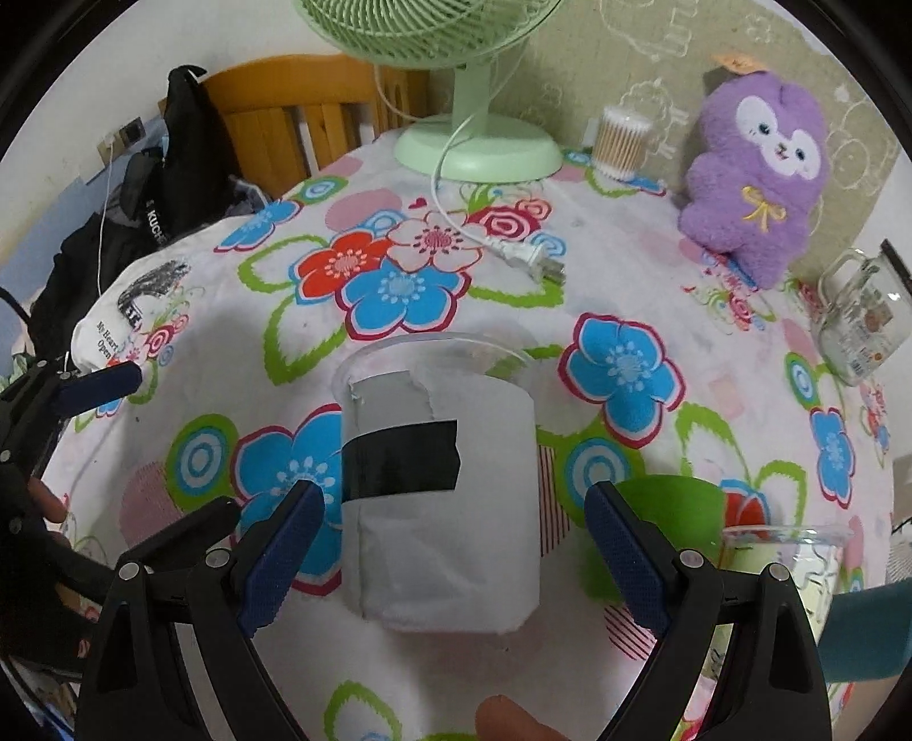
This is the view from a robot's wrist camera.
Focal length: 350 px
Operator: how far away is the green cup @ (672, 499) from the camera in this shot
Robot: around 99 mm
Operator: Let's figure out how wide the black tape strip @ (442, 484) is.
Robot: around 17 mm
